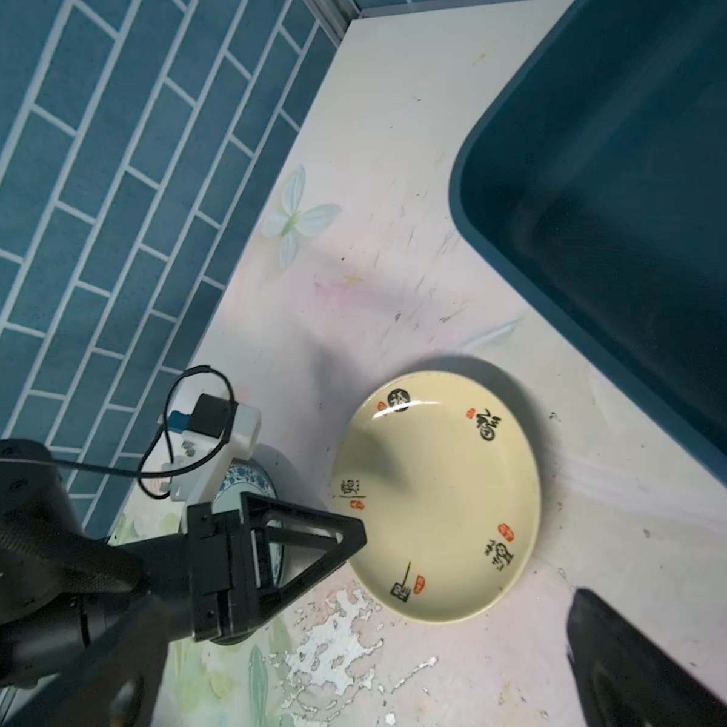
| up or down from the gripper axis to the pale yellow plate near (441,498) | down |
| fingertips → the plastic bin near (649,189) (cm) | 27.6 |
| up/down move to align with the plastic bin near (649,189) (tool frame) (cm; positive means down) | -7.2 |
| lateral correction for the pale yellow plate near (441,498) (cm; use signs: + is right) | +5.7 |
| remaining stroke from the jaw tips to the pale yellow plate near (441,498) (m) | 0.154 |
